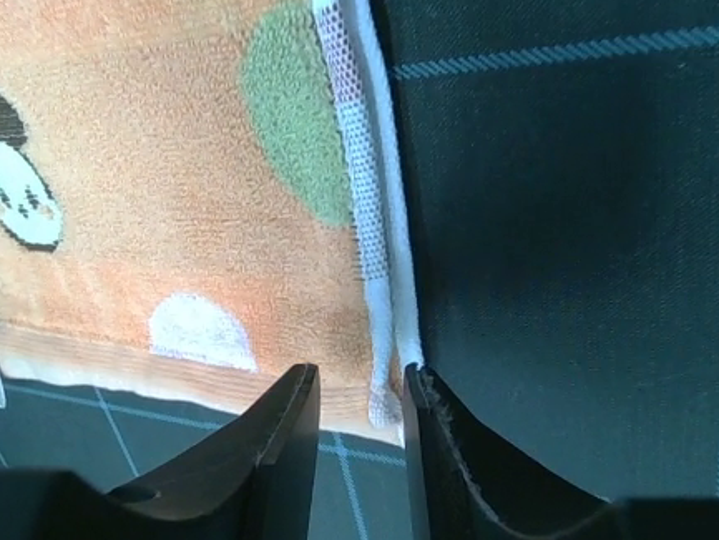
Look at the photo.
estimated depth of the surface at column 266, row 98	140 millimetres.
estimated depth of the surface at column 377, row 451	190 millimetres.
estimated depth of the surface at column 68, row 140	175 millimetres.
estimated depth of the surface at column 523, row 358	151 millimetres.
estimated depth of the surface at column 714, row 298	124 millimetres.
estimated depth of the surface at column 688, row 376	134 millimetres.
